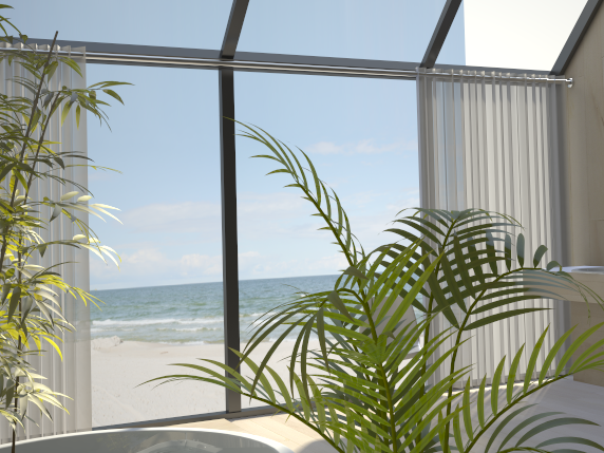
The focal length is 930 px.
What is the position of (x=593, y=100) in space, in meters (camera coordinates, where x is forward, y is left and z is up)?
(6.21, -1.98, 0.85)

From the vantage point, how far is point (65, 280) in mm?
5076

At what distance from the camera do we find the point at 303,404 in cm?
172

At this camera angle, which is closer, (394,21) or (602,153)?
(602,153)

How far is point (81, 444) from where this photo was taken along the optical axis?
454 centimetres

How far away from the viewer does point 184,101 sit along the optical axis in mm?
15864

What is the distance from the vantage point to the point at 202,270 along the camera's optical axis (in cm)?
1593

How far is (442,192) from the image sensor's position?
5989mm

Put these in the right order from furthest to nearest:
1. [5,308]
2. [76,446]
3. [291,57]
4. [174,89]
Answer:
1. [174,89]
2. [291,57]
3. [5,308]
4. [76,446]

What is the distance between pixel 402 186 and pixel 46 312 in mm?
14367

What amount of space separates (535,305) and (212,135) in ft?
34.0

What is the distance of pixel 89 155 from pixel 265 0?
4.01 m

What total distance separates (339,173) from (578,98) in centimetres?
1008

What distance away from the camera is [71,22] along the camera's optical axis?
15305mm

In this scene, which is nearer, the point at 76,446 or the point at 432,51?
the point at 76,446

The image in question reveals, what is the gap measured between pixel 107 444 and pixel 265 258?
38.1 feet

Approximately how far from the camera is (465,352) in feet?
19.9

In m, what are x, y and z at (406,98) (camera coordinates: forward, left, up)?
(16.46, -1.85, 2.27)

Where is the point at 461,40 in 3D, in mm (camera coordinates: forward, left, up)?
(16532, -2873, 3342)

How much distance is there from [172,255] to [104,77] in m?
3.12

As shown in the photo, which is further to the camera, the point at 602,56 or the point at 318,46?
the point at 318,46

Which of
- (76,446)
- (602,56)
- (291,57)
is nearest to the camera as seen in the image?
(76,446)

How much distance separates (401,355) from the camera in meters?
1.53
